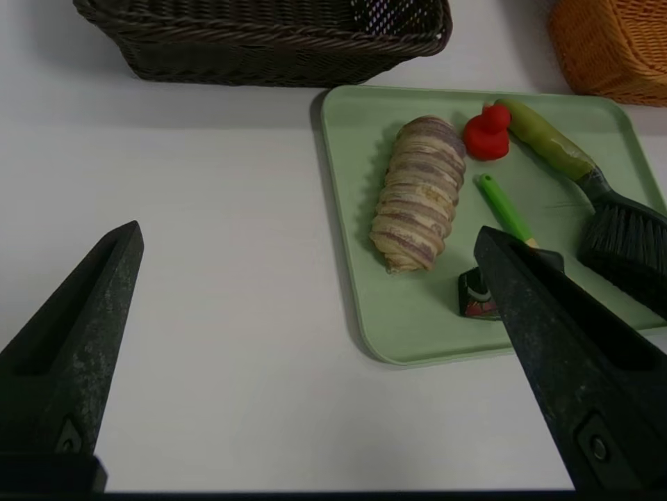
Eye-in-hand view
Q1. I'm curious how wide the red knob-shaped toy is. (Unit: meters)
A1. Somewhere near 0.042 m.

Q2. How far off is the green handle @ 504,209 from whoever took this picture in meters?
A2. 0.430 m, roughly.

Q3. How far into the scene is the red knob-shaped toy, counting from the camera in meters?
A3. Somewhere near 0.439 m.

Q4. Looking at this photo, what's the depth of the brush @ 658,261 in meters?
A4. 0.403 m or so.

